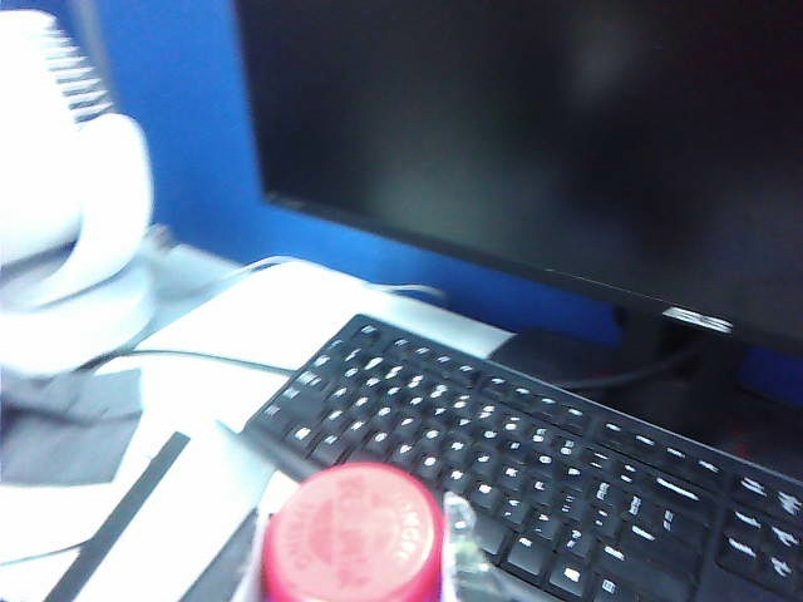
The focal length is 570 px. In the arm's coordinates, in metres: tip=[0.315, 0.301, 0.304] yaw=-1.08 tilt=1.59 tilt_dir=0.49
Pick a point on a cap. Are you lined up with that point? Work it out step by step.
Cap: at (353, 532)
Spot straight below the gripper: (355, 521)
Offset right in the image ~ 0.001 m
Offset up in the image ~ -0.007 m
Image right, in the arm's axes = (cos(yaw), sin(yaw)) = (cos(-1.08), sin(-1.08)) = (0.471, -0.882)
Image up, in the arm's axes = (-sin(yaw), cos(yaw)) = (0.882, 0.471)
Move = offset right * image right + offset up * image up = 0.001 * (0.471, -0.882) + (-0.007) * (0.882, 0.471) = (-0.006, -0.004) m
New position = tip + move = (0.315, 0.301) + (-0.006, -0.004) = (0.309, 0.297) m
Length of the move = sqrt((-0.006)**2 + (-0.004)**2) = 0.007 m
Lined up (within 0.02 m)? 0.007 < 0.02, so yes
